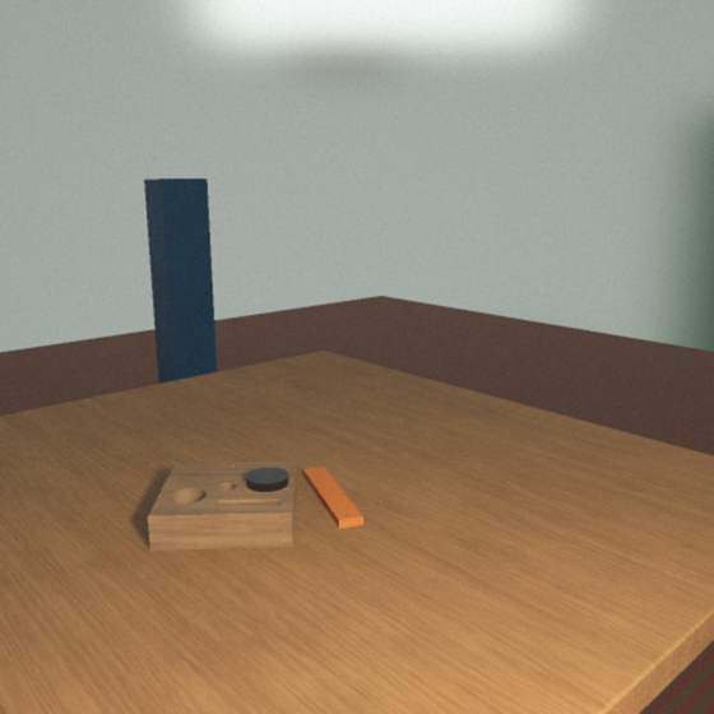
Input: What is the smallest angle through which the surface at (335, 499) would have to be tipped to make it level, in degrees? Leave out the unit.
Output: 0
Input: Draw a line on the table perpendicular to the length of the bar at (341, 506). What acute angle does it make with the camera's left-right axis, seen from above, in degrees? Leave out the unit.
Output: 19
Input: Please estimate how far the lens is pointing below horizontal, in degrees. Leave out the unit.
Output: 14
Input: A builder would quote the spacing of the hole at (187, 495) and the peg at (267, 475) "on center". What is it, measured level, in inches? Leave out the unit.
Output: 2.9
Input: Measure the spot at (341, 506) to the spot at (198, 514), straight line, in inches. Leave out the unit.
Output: 5.4
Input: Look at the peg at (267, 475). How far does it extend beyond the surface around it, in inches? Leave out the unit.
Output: 0.3
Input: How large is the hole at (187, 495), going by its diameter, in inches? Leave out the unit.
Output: 1.3
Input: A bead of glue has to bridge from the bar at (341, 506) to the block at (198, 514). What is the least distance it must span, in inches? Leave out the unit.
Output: 0.6
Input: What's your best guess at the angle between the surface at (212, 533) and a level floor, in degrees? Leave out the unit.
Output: 90
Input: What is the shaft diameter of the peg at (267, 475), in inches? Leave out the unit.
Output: 1.6
